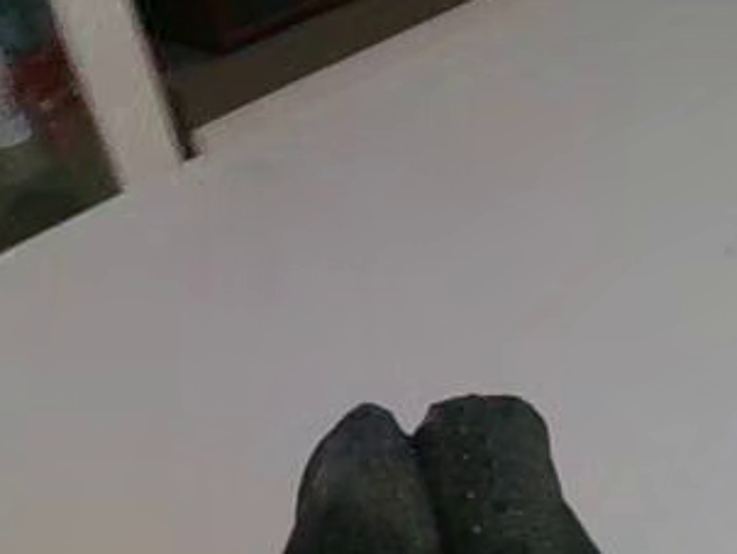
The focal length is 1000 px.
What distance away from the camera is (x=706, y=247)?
0.989 ft

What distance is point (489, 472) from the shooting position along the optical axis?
76 mm

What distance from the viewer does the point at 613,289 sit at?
11.52 inches

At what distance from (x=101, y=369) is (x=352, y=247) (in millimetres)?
95

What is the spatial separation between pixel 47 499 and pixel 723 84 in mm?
295

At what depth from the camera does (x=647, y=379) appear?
0.254 metres

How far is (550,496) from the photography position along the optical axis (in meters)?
0.075

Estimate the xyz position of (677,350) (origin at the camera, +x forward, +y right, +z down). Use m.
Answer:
(0.262, 0.081, 0.020)

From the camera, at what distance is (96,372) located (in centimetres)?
31.4

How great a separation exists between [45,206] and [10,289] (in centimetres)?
52.1

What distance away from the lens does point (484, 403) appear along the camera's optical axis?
85mm

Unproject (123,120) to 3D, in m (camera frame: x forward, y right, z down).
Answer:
(0.849, -0.205, -0.129)

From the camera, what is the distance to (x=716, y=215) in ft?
1.035

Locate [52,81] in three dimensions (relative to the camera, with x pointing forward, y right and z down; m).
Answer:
(0.854, -0.266, -0.163)

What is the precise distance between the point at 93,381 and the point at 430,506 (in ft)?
0.823

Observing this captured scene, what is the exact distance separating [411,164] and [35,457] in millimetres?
189

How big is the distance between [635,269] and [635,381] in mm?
55

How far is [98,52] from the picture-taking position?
32.39 inches
